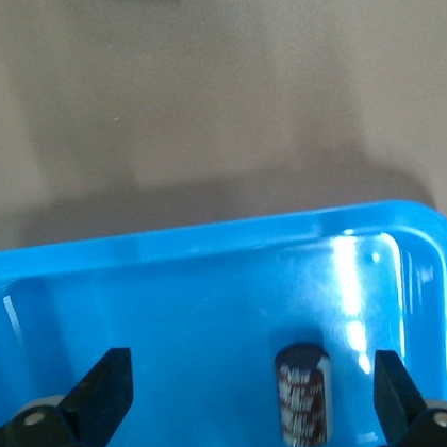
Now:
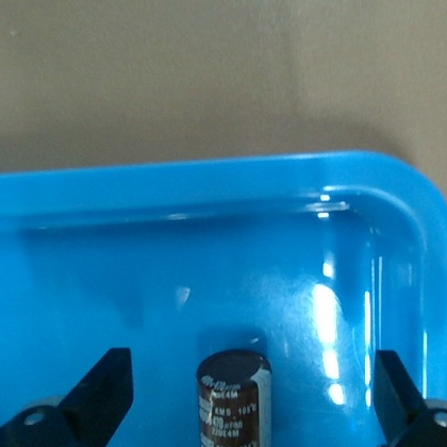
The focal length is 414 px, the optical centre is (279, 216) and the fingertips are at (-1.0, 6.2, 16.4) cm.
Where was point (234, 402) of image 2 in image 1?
[307, 384]
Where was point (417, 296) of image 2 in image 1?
[438, 298]
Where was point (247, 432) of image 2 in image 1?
[316, 405]
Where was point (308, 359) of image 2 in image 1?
[355, 347]
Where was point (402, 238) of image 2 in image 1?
[424, 257]
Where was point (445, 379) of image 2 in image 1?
out of view
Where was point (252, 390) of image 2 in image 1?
[319, 374]
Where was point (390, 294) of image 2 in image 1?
[417, 295]
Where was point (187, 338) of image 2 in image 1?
[263, 337]
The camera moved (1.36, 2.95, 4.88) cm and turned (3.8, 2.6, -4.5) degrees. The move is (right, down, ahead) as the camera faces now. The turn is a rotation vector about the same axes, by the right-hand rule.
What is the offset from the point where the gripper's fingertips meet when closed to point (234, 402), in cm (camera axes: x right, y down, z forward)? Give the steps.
Match in image 1: (307, 384)
Lens distortion: small
Without the rotation = (307, 384) rotated by (-3.8, -2.6, 4.5) degrees = (274, 418)
Disparity in x = 274 - 234 = 40 px
Pixels from centre = 274 - 279 = -5 px
Depth = (focal length × move right - pixels from centre × move ahead) / disparity = (414 × 1.36 - (-5) × 4.88) / 40 = (563.04 - (-24.4)) / 40 = 587.44 / 40 = 14.7 cm
Right of the camera = (x - centre x) × depth / focal length = (234 - 279) × 14.7 / 414 = -1.6 cm
Down from the camera = (y - centre y) × depth / focal length = (402 - 216) × 14.7 / 414 = 6.6 cm
Offset = (right, down, depth) - fingertips = (-1.6, 6.6, 14.7) - (-1.0, 6.2, 16.4) = (-0.6, 0.4, -1.7) cm
Would closing now pinch that exact spot? yes
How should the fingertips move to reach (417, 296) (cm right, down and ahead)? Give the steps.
Match in image 1: (438, 298)
Lens distortion: small
Without the rotation = (438, 298) rotated by (-3.8, -2.6, 4.5) degrees = (411, 337)
Disparity in y = 337 - 296 = 41 px
Pixels from centre = 337 - 216 = 121 px
Depth = (focal length × move down - pixels from centre × move ahead) / disparity = (414 × 2.95 - 121 × 4.88) / 41 = (1221.3 - 590.48) / 41 = 630.82 / 41 = 15.4 cm
Right of the camera = (x - centre x) × depth / focal length = (417 - 279) × 15.4 / 414 = 5.1 cm
Down from the camera = (y - centre y) × depth / focal length = (296 - 216) × 15.4 / 414 = 3.0 cm
Offset = (right, down, depth) - fingertips = (5.1, 3.0, 15.4) - (-1.0, 6.2, 16.4) = (6.1, -3.2, -1.0) cm
Would closing now pinch that exact spot? no
